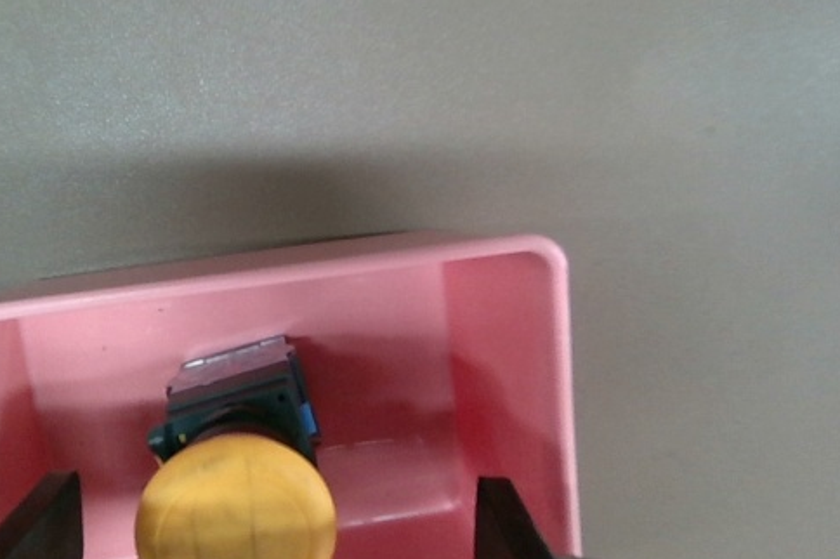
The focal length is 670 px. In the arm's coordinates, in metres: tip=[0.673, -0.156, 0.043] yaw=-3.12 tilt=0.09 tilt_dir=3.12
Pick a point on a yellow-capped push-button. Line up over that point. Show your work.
Yellow-capped push-button: pixel (235, 530)
Spot straight below the gripper: (284, 493)
Error right in the picture ≈ -0.011 m
Error up in the picture ≈ 0.013 m (measured parallel to the ground, though from here the point appears below the landing spot)
Picture right, in the arm's axes = (cos(yaw), sin(yaw)) = (cos(-3.12), sin(-3.12)) = (-1.000, -0.022)
Picture up, in the arm's axes = (-sin(yaw), cos(yaw)) = (0.022, -1.000)
Move = error right · picture right + error up · picture up = -0.011 · (-1.000, -0.022) + 0.013 · (0.022, -1.000) = (0.011, -0.013) m
New position = tip + move = (0.673, -0.156) + (0.011, -0.013) = (0.684, -0.169) m
Distance to move = √(0.011² + (-0.013)²) = 0.017 m
Already lined up (within 0.02 m)? 0.017 < 0.02, so yes
